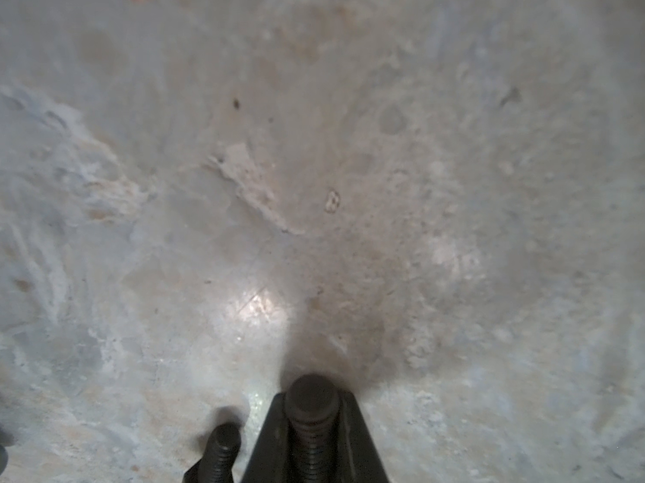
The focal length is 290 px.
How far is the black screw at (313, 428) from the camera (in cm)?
7.9
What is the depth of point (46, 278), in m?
0.09
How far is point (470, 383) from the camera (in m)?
0.09
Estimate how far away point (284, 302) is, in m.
0.08
